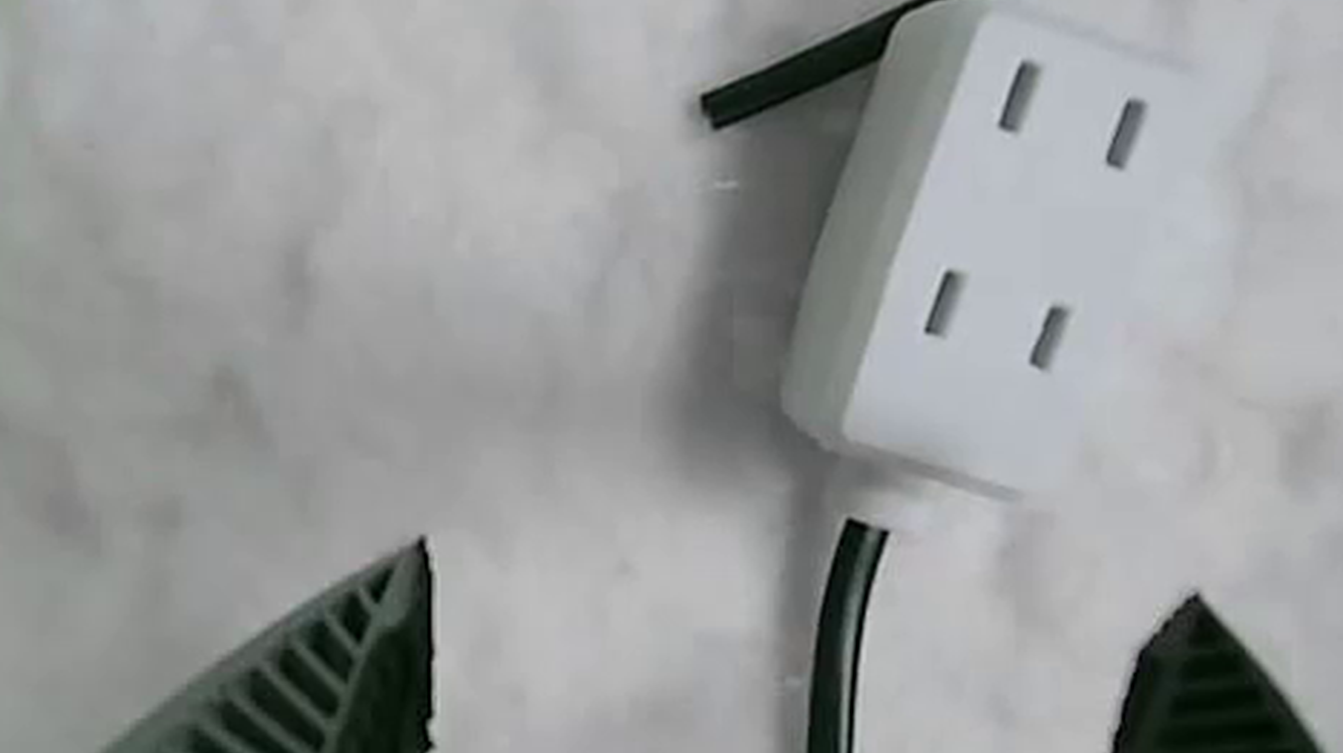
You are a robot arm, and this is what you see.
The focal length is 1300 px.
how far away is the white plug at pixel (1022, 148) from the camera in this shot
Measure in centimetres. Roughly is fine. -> Approximately 14 cm
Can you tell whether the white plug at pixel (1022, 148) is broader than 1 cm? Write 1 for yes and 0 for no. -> 1
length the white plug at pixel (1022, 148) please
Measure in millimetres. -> Approximately 49 mm
